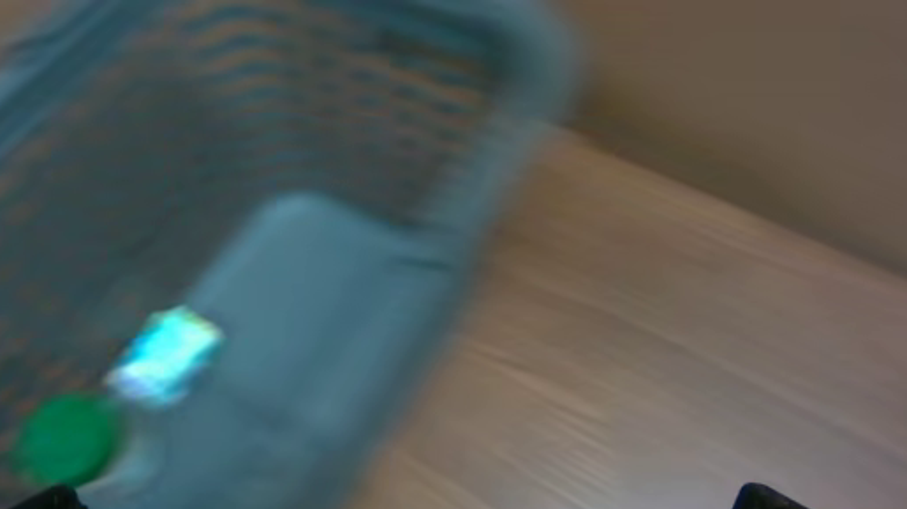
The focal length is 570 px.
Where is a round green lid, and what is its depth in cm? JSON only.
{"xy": [69, 441], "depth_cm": 39.3}
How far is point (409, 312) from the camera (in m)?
0.239
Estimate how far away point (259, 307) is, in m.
0.529
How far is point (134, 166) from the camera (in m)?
0.408
